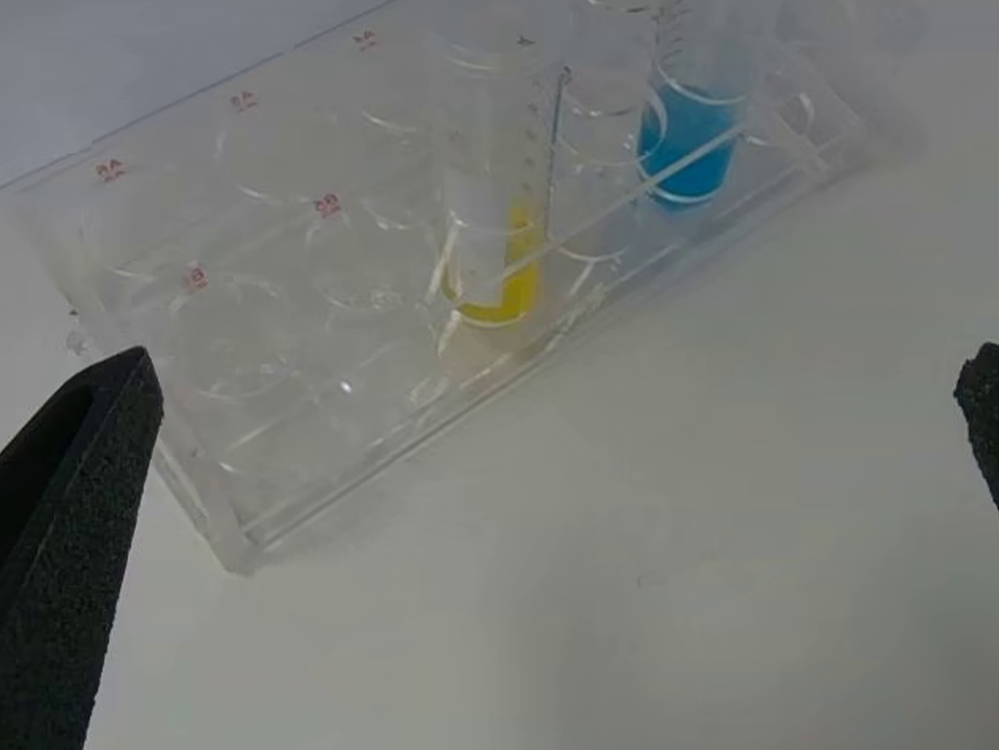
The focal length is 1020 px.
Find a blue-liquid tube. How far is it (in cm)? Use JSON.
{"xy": [718, 18], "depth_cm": 25.1}
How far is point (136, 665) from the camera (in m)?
0.265
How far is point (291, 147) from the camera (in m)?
0.330
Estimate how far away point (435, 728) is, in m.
0.268
